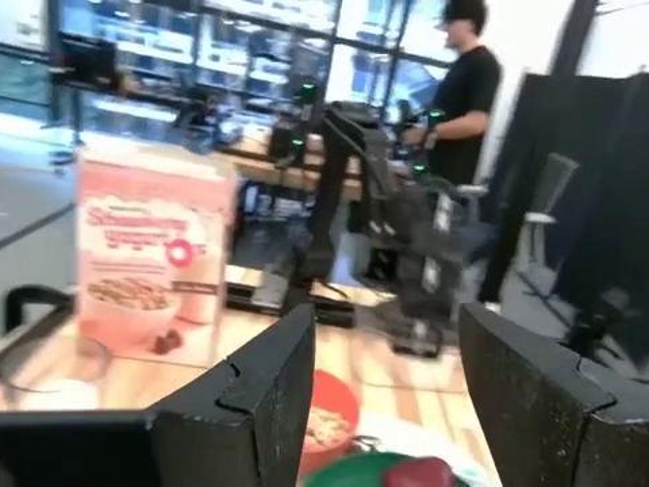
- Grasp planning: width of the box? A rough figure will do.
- About 0.2 m
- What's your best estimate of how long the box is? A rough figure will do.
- About 0.3 m
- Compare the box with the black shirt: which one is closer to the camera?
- The box
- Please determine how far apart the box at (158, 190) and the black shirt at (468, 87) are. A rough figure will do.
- About 2.1 m
